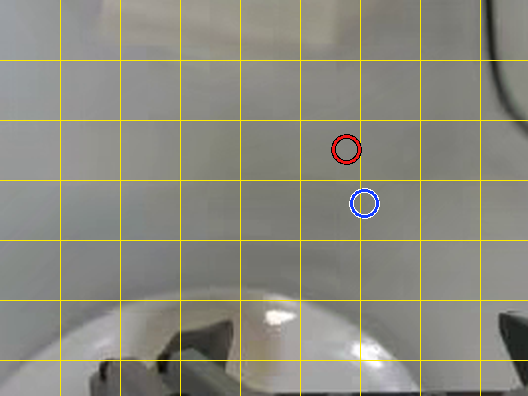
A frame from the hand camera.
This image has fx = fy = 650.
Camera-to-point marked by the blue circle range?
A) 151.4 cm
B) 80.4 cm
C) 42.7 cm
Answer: C) 42.7 cm
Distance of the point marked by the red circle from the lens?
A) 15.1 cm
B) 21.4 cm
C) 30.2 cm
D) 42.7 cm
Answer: D) 42.7 cm
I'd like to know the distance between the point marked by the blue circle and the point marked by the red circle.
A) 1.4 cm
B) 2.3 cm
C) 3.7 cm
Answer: C) 3.7 cm
